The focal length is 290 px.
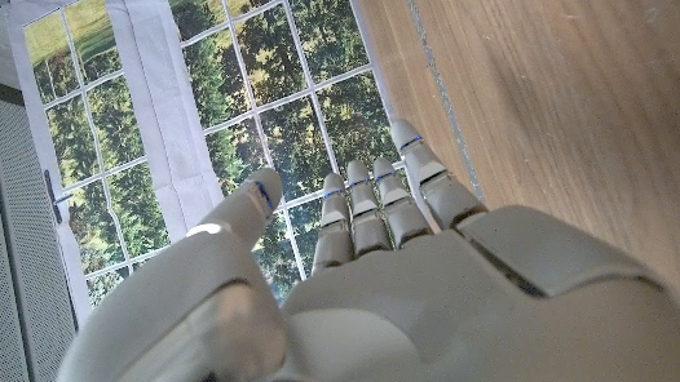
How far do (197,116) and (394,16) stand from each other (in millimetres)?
463

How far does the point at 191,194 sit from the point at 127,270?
22.2cm

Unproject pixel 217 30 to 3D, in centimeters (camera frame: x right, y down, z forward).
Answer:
(-26.9, -32.6, 62.3)

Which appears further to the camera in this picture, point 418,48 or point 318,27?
point 318,27

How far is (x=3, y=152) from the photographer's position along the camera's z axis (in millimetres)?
1149

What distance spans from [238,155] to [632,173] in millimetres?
597

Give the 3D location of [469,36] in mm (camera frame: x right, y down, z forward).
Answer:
(99, -109, 219)

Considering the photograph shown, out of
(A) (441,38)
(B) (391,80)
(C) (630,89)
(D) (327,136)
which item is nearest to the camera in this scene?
(C) (630,89)

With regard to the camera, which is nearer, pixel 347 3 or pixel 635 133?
pixel 635 133

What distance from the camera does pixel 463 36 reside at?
22.9 cm

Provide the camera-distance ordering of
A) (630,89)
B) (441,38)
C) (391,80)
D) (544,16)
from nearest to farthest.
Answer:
(630,89), (544,16), (441,38), (391,80)

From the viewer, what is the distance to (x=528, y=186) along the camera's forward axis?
206 millimetres

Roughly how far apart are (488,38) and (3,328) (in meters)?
1.624

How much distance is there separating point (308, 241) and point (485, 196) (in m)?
0.380

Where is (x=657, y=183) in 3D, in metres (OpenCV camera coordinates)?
(0.129, -0.003, 0.118)

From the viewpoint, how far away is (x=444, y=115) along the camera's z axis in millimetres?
316

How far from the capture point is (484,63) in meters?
0.213

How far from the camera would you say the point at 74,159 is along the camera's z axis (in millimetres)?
662

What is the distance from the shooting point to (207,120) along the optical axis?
0.621 m

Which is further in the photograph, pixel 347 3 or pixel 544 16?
pixel 347 3

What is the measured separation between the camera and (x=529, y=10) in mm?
155

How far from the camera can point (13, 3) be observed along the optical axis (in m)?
0.679

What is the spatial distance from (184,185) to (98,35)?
1.279 ft
